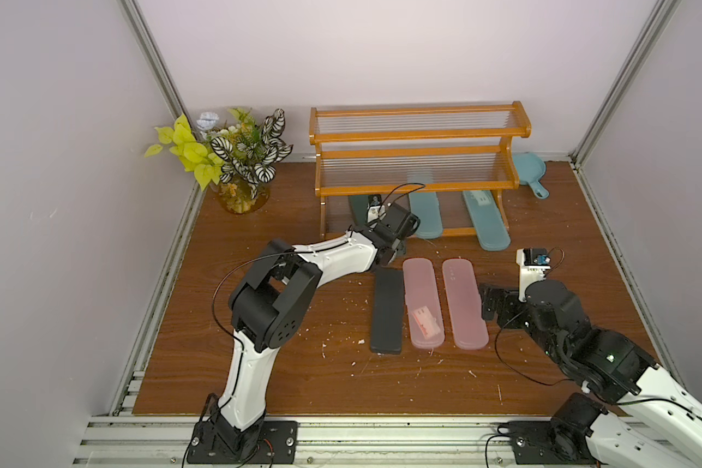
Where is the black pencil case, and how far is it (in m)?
(388, 293), 0.924 m
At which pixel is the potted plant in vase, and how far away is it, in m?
(238, 152), 0.904 m
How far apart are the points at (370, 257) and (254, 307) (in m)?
0.23
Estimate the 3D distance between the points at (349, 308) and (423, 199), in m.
0.36
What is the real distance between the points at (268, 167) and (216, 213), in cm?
30.8
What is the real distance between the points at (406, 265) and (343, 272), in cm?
36.6
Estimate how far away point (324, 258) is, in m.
0.59
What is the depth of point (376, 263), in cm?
72.5
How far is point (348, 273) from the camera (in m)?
0.67
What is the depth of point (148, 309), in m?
0.99
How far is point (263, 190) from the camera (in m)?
1.13
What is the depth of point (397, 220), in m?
0.79
